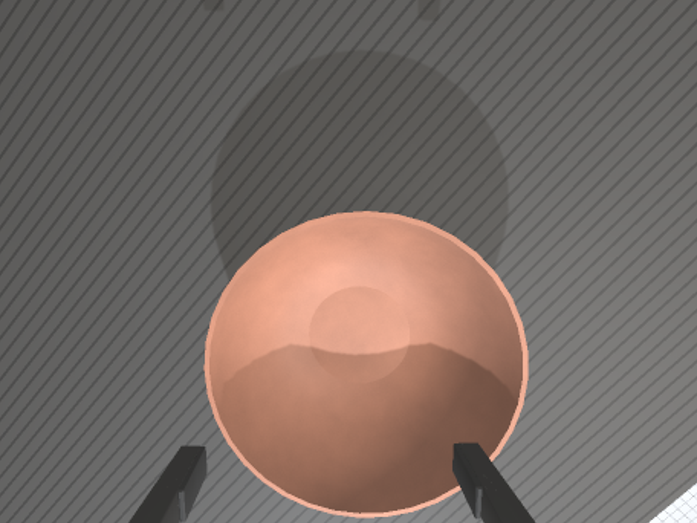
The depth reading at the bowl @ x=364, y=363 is thirty centimetres.
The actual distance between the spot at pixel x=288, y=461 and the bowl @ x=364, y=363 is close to nine centimetres.
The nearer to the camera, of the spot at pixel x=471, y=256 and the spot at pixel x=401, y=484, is the spot at pixel x=471, y=256.
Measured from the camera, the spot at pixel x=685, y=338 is thirty centimetres away.
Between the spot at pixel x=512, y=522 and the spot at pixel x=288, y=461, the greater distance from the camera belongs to the spot at pixel x=288, y=461.
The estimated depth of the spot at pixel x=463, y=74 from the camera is twenty-seven centimetres.
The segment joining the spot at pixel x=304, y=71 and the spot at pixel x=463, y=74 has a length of eleven centimetres.
